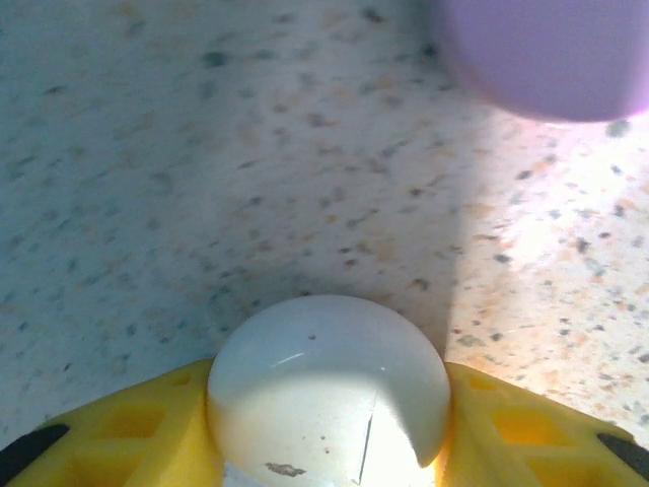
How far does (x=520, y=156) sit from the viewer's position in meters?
0.074

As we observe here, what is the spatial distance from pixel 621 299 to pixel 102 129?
0.113 metres

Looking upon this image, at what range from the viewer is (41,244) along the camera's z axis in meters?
0.092

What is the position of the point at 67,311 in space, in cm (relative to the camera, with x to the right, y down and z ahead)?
(-6.5, 1.7, 9.8)

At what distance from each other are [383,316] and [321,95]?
43 mm

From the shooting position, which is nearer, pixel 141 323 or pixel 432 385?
pixel 432 385

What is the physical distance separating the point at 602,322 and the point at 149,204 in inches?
3.98

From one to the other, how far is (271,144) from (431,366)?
0.173 ft

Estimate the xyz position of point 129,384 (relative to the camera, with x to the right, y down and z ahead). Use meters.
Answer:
(-0.052, 0.038, 0.105)

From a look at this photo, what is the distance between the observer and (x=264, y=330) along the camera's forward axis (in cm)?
7.4

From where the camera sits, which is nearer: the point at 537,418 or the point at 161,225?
the point at 537,418

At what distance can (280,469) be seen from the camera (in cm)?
7.5

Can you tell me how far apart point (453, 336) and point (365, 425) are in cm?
3.1

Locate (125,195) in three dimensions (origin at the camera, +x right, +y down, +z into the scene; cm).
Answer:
(-4.3, -1.0, 8.5)

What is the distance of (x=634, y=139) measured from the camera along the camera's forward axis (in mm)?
71

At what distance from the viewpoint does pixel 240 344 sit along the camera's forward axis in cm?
7.5

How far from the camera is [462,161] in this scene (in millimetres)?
75

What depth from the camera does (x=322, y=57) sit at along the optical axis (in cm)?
7.1

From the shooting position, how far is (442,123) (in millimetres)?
73
